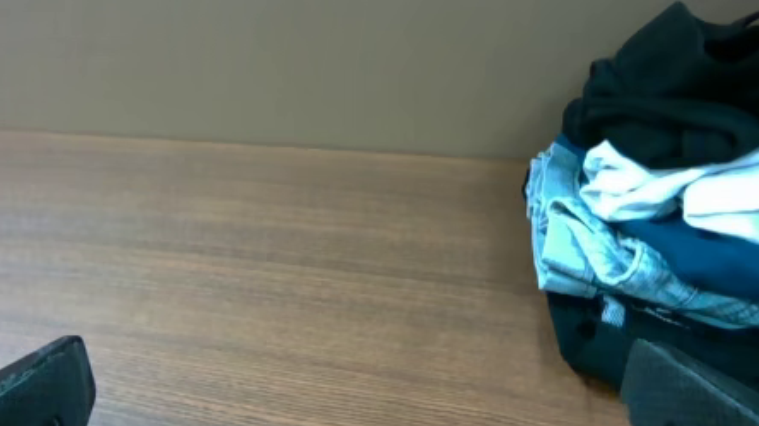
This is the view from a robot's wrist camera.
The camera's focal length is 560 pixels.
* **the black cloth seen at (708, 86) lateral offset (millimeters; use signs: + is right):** 215
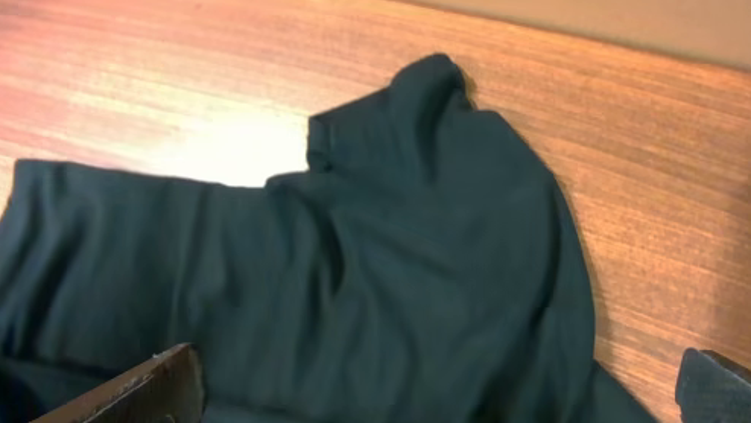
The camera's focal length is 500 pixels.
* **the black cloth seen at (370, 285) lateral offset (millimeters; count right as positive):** -61
